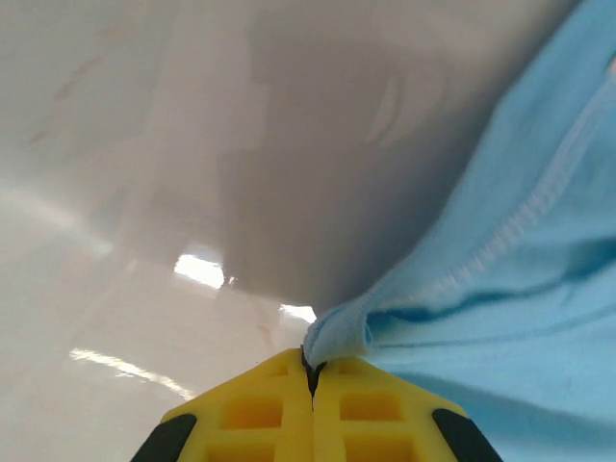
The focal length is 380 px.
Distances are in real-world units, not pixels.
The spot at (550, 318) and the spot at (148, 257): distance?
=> 11.7 cm
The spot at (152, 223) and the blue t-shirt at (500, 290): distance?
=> 9.7 cm
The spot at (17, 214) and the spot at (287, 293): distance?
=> 7.6 cm
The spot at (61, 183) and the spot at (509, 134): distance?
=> 11.2 cm
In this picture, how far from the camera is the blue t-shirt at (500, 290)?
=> 10.5 cm
